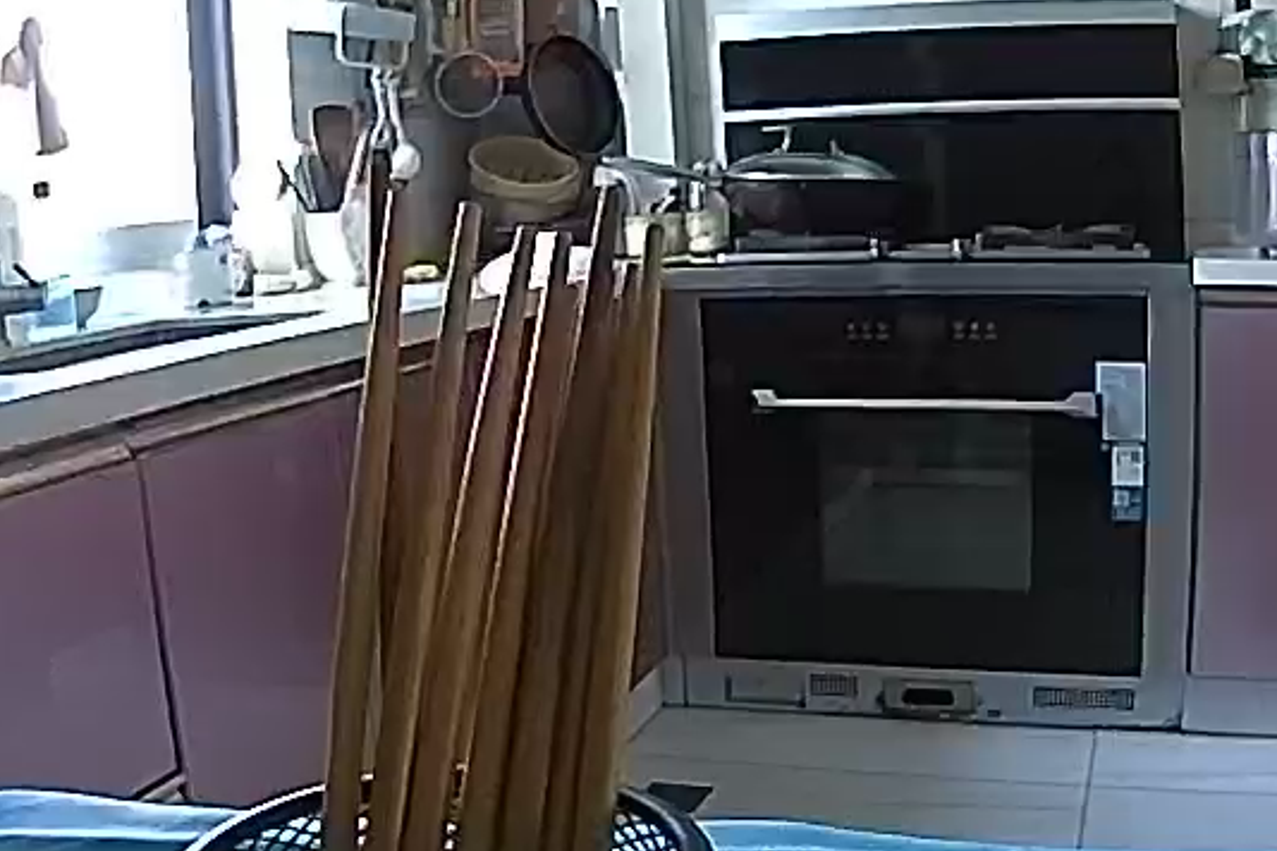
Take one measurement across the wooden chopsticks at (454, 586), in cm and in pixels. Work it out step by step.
Physical size ~ 5.6 cm
Opposite edges: (340, 576), (640, 604)
Apparent size = sqrt((640 - 340)**2 + (604 - 576)**2) = 301 px
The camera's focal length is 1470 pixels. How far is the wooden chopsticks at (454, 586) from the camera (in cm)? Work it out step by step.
Distance = focal length * physical size / apparent size = 1470 * 5.6 / 301 = 27.3 cm
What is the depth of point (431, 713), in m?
0.261
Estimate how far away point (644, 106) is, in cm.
292.6
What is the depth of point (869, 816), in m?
2.175
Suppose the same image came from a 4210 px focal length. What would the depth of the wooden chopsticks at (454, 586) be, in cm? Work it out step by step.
Distance = focal length * physical size / apparent size = 4210 * 5.6 / 301 = 78.3 cm
